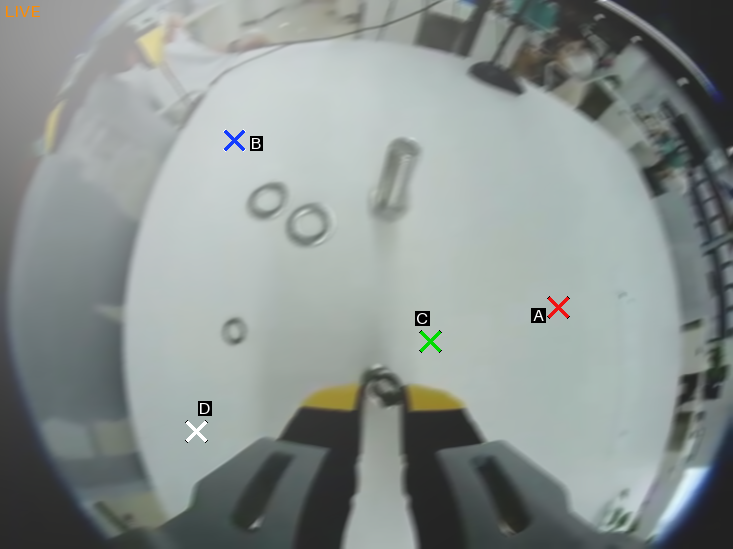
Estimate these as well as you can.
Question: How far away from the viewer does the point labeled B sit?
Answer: 18.9 centimeters

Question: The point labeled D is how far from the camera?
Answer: 12.2 centimeters

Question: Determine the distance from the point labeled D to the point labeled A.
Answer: 32.9 centimeters

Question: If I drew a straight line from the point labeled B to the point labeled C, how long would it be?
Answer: 26.2 centimeters

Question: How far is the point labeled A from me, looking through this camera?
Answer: 17.9 centimeters

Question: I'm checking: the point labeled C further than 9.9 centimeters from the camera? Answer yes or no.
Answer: yes

